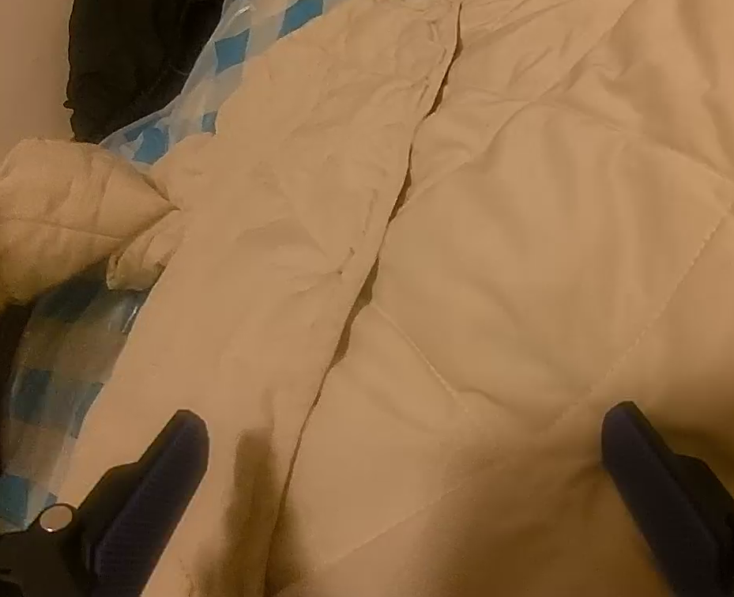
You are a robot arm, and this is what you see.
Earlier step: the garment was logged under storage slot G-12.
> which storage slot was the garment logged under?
Slot G-12
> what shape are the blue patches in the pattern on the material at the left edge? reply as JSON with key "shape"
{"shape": "square"}
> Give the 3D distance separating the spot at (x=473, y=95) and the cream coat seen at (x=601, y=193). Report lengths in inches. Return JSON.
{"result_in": 3.5}
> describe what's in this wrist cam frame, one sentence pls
A gripper is held over a rumpled beige quilted fabric item, with blue-and-white checked material and something dark at the left.
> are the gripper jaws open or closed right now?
The jaws are open, with a wide gap between them.
